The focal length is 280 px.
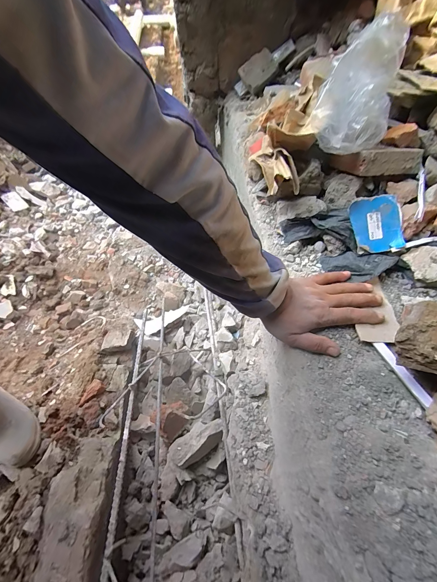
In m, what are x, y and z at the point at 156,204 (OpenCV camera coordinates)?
(-0.048, -0.067, 0.215)

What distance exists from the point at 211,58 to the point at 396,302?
2.709 feet

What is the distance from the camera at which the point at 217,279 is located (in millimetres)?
319

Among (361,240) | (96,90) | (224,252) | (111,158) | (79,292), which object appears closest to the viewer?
(96,90)

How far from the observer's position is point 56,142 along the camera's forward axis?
0.528 feet

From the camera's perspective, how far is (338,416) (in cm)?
32.3

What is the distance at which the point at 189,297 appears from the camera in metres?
1.206

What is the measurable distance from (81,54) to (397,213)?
18.08 inches

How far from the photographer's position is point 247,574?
0.461 meters

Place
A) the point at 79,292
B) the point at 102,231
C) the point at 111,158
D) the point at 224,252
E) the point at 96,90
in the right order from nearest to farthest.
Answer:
the point at 96,90 < the point at 111,158 < the point at 224,252 < the point at 79,292 < the point at 102,231

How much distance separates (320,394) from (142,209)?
11.81 inches

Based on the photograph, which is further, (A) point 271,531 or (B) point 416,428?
(A) point 271,531

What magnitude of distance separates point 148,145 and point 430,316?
30.7 cm

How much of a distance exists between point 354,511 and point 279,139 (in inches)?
19.22

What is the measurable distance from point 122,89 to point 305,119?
457 mm

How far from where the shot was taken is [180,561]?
64.5 cm

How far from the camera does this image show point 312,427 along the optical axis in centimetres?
33.0

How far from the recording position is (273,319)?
383 mm

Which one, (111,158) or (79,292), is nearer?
(111,158)

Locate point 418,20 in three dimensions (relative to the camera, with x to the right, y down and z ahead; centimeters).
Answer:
(34.9, -47.2, 47.6)

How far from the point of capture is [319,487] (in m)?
0.308

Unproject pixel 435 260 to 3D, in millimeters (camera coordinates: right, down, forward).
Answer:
(327, -46, 410)

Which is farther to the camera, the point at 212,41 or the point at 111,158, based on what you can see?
the point at 212,41
